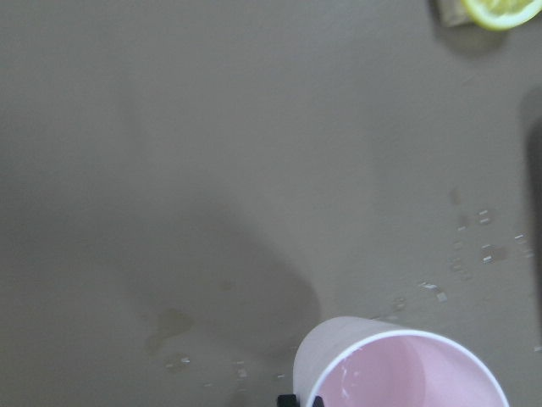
Operator: Is point column 250, row 286 or is point column 483, row 395 the farther one from the camera?
Robot: point column 250, row 286
Operator: Camera-to-point column 370, row 200 range in cm? Just the number.
Robot: 26.0
Operator: Please verify whether the lens is less than 46 cm from point column 338, row 147.
Robot: Yes
Operator: What's the depth of point column 418, row 144 in this frame in cm? Just the number.
Robot: 26.5
Operator: Can you tell how far point column 368, row 209 is from the camera in cm? Just the number.
Robot: 26.0
Operator: Camera distance of point column 6, row 218 in cm? Just the number.
Robot: 22.6
